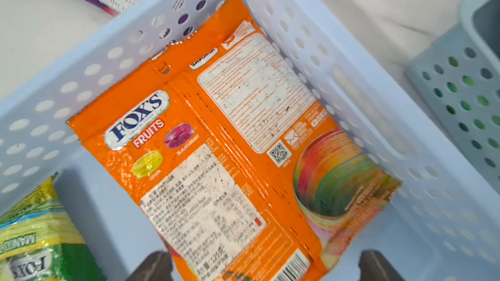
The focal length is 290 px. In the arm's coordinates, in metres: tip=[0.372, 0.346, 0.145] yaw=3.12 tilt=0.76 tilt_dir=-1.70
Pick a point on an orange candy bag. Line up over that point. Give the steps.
Orange candy bag: at (258, 189)
Where the gripper would land: (253, 233)
Offset right in the picture: about 0.003 m
Offset up in the picture: about 0.023 m
Picture right, in the arm's axes = (cos(yaw), sin(yaw)) = (cos(3.12), sin(3.12)) = (-1.000, 0.022)
Picture up, in the arm's axes = (-sin(yaw), cos(yaw)) = (-0.022, -1.000)
Move = offset right * picture right + offset up * picture up = 0.003 * (-1.000, 0.022) + 0.023 * (-0.022, -1.000) = (-0.004, -0.023) m
Goal = tip + move = (0.372, 0.346) + (-0.004, -0.023) = (0.368, 0.323) m
Distance to move = sqrt((-0.004)^2 + (-0.023)^2) = 0.023 m
Lined up already (within 0.02 m)? 0.023 >= 0.02, so no
